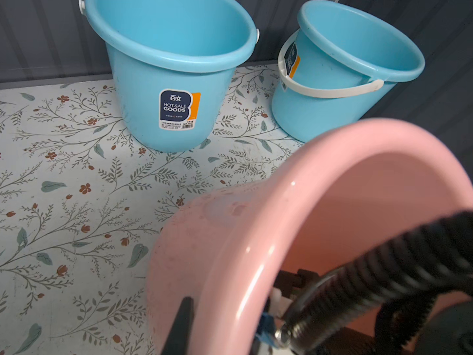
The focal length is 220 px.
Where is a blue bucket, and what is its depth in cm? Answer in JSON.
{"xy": [346, 58], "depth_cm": 30.7}
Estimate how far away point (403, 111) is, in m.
0.491
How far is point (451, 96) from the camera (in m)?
0.420
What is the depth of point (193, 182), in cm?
37.2
